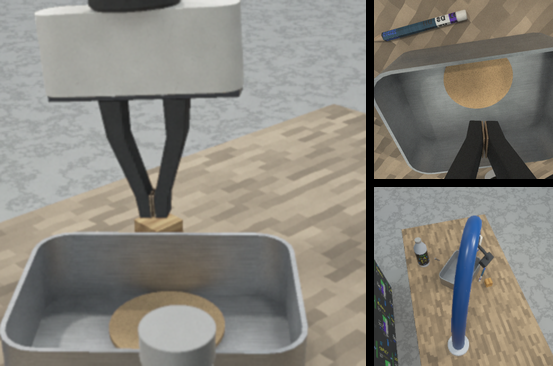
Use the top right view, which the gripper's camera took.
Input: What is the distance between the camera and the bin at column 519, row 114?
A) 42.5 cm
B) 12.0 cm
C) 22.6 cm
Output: C
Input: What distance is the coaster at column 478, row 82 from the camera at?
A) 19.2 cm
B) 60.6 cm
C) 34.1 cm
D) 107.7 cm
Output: A
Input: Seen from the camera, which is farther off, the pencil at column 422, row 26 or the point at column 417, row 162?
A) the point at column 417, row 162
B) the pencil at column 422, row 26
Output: A
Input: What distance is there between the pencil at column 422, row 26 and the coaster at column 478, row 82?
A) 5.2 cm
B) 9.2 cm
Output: B
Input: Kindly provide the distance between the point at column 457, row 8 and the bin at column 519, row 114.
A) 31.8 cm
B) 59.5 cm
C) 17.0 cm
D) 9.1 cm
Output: C
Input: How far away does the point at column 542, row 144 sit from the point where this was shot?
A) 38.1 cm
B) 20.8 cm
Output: B
